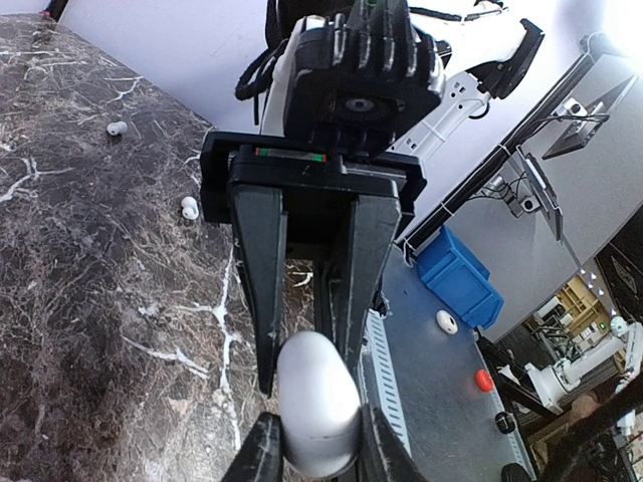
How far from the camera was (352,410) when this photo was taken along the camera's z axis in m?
0.086

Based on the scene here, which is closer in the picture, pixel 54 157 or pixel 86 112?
pixel 54 157

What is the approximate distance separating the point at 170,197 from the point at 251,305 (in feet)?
0.934

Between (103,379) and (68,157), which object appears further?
(68,157)

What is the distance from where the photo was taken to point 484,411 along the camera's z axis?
0.506 meters

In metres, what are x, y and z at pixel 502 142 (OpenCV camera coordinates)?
(0.441, -0.234, 0.697)

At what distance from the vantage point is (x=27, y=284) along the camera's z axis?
0.178 metres

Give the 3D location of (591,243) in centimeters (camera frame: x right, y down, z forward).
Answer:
(115.0, 0.4, 110.5)

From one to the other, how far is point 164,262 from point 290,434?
0.815 feet

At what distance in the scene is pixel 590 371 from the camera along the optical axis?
2.277 ft

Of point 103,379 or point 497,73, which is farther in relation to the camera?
point 497,73

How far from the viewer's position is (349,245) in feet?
0.429

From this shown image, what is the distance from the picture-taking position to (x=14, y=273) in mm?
174

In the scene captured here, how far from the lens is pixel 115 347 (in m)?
0.201

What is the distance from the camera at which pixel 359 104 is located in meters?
0.081

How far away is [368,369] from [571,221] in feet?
3.795

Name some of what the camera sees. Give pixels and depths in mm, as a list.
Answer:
- case (318,402): 86 mm
- blue bin (457,276): 741 mm

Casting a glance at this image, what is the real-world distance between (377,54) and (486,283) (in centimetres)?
78.2
